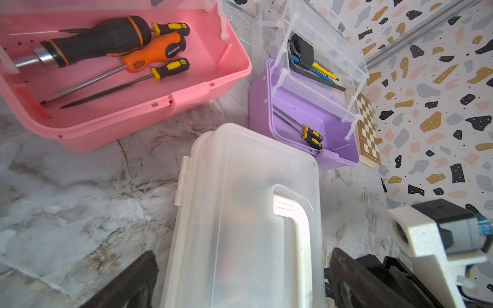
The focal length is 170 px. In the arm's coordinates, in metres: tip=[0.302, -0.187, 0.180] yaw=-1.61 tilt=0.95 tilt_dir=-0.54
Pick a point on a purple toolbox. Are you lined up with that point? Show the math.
Purple toolbox: pixel (332, 134)
Where the gripper would land, going straight down: (213, 249)
Error right in the image ≈ 0.362 m
Error up in the image ≈ 0.222 m
Image right, in the arm's axes = (cos(yaw), sin(yaw)) = (cos(-1.61), sin(-1.61)) = (-0.039, -0.999)
Image up, in the arm's axes = (-sin(yaw), cos(yaw)) = (0.999, -0.039)
Move = error right · image right + error up · image up = 0.362 · (-0.039, -0.999) + 0.222 · (0.999, -0.039) = (0.208, -0.370) m
Target = tip + move = (0.302, -0.187) + (0.208, -0.370) = (0.510, -0.557) m
Length of the move = √(0.208² + (-0.370)²) = 0.424 m
Lined up (within 0.02 m)? 0.424 ≥ 0.02, so no
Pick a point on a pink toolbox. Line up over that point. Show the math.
Pink toolbox: pixel (88, 125)
Where the gripper would land, going straight down: (213, 249)
Error right in the image ≈ -0.099 m
Error up in the image ≈ 0.093 m
Image right, in the arm's axes = (cos(yaw), sin(yaw)) = (cos(-1.61), sin(-1.61)) = (-0.039, -0.999)
Image up, in the arm's axes = (-sin(yaw), cos(yaw)) = (0.999, -0.039)
Move = error right · image right + error up · image up = -0.099 · (-0.039, -0.999) + 0.093 · (0.999, -0.039) = (0.097, 0.095) m
Target = tip + move = (0.302, -0.187) + (0.097, 0.095) = (0.399, -0.092) m
Length of the move = √(0.097² + 0.095²) = 0.136 m
Lined up to begin with (within 0.02 m)? 0.136 ≥ 0.02, so no
